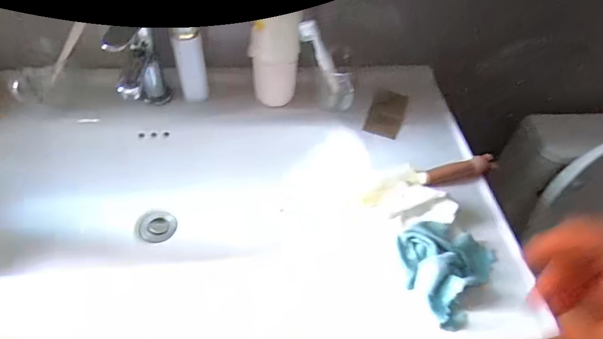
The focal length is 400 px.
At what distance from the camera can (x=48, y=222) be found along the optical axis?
61.4 cm

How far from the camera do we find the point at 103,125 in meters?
0.640

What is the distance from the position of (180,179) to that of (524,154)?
0.721 meters

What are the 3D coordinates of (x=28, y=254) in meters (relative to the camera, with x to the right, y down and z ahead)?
(-0.407, 0.126, 0.601)

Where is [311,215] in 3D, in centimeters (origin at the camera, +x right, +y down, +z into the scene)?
(1.7, 7.6, 66.4)

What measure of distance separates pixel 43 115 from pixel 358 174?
1.631 ft

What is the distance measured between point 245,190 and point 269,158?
0.069m

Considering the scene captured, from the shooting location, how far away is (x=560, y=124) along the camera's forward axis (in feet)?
2.596

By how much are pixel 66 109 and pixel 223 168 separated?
0.261 meters

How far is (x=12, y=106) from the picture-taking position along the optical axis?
2.015 ft

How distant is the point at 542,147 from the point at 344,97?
472 mm

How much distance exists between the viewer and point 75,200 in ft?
2.056

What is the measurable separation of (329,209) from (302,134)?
0.132 metres

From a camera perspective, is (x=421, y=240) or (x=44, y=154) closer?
(x=421, y=240)

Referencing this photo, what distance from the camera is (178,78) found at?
64.8 centimetres

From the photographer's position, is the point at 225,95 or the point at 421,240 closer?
the point at 421,240

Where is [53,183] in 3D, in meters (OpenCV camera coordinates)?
(-0.378, 0.022, 0.616)

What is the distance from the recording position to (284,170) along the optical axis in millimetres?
678

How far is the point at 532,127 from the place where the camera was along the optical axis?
841 mm

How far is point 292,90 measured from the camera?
2.190ft
